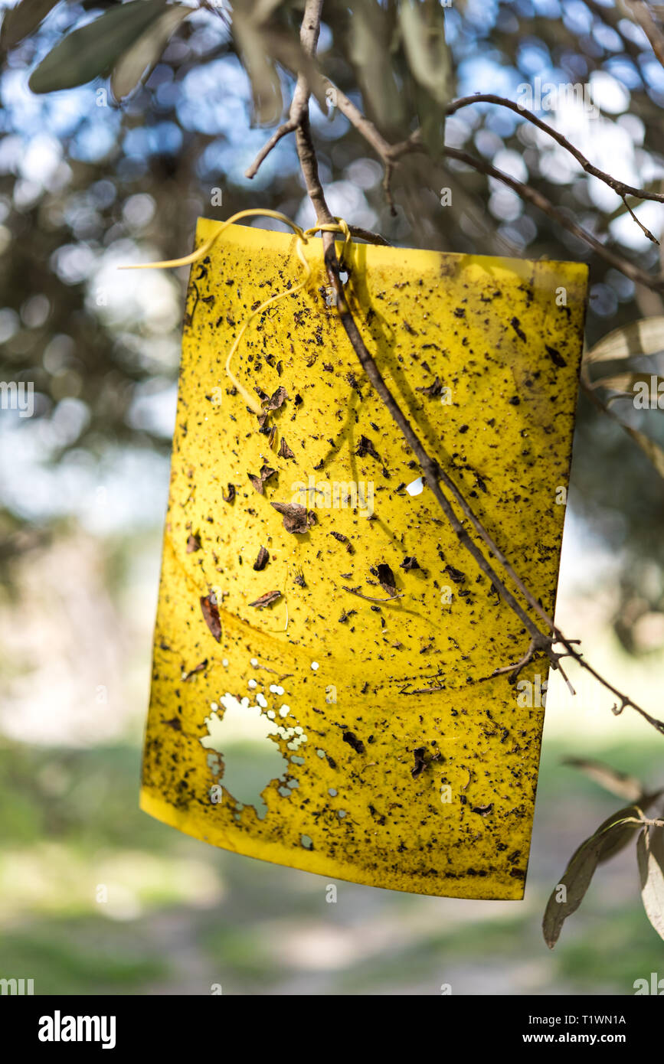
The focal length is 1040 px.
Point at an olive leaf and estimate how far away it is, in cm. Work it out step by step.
Location: (587, 868)
Opposite edges: (544, 940), (631, 805)
Size in the image = sqrt((631 - 544)**2 + (940 - 805)**2) = 161 px
Real size ~ 6.4 cm
Distance from the camera = focal length * real size / size in the image = 1040 * 6.4 / 161 = 41.3 cm
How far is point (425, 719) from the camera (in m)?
0.369
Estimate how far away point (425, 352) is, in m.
0.349
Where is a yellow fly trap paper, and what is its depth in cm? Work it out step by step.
Location: (360, 565)
Opposite edges: (338, 873), (381, 251)
Size in the image = sqrt((381 - 338)**2 + (873 - 251)**2) = 623 px
Real size ~ 22.2 cm
Distance from the camera = focal length * real size / size in the image = 1040 * 22.2 / 623 = 37.1 cm
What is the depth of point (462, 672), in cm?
36.5
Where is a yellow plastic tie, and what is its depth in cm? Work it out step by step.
Location: (269, 301)
Opposite edges: (224, 367), (289, 218)
Size in the image = sqrt((289 - 224)**2 + (367 - 218)**2) = 163 px
Real size ~ 5.5 cm
Distance from the camera = focal length * real size / size in the image = 1040 * 5.5 / 163 = 35.1 cm
